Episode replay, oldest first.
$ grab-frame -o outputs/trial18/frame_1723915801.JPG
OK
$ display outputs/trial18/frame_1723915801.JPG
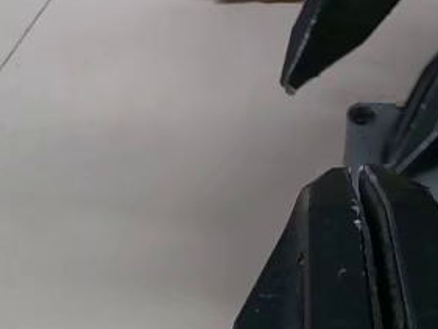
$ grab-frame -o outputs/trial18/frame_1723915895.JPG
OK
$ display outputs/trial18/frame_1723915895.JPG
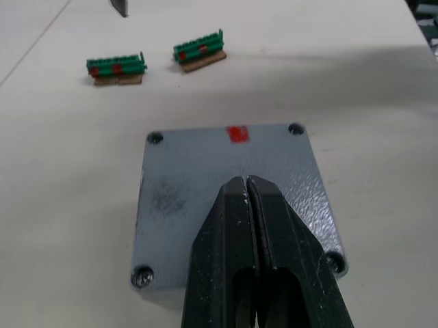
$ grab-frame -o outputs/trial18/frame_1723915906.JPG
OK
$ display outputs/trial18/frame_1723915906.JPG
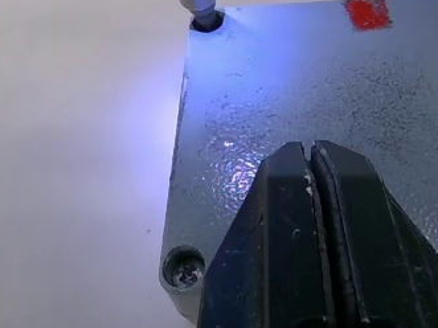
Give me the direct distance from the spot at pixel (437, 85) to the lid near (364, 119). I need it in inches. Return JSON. {"estimate_in": 0.7}
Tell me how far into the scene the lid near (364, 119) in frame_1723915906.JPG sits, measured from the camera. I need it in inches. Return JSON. {"estimate_in": 4.3}
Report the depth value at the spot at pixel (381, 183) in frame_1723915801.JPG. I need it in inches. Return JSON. {"estimate_in": 3.2}
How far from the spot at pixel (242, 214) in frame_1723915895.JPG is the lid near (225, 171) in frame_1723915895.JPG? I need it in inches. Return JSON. {"estimate_in": 1.6}
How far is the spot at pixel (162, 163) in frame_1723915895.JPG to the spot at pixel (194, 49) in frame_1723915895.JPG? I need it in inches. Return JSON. {"estimate_in": 5.8}
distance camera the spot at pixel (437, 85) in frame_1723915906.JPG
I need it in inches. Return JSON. {"estimate_in": 4.4}
